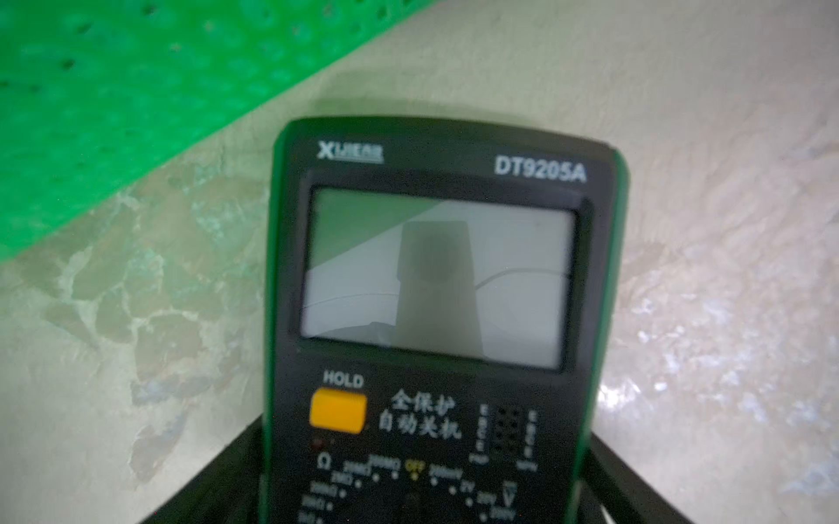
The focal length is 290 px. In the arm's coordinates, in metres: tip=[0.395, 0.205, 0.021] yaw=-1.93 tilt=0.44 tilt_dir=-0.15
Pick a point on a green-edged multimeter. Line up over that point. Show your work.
Green-edged multimeter: at (479, 422)
Going straight down, the gripper lands at: (418, 412)
Error right in the image ≈ 0.017 m
Error up in the image ≈ 0.016 m (measured parallel to the ground, though from here the point appears below the landing spot)
Image right, in the arm's axes = (cos(yaw), sin(yaw)) = (cos(-1.93), sin(-1.93)) = (-0.352, -0.936)
Image up, in the arm's axes = (-sin(yaw), cos(yaw)) = (0.936, -0.352)
Move = error right * image right + error up * image up = 0.017 * (-0.352, -0.936) + 0.016 * (0.936, -0.352) = (0.009, -0.022) m
Goal = tip + move = (0.395, 0.205) + (0.009, -0.022) = (0.404, 0.183) m
Distance to move = sqrt(0.009^2 + (-0.022)^2) = 0.024 m
Lined up already (within 0.02 m)? 0.024 >= 0.02, so no
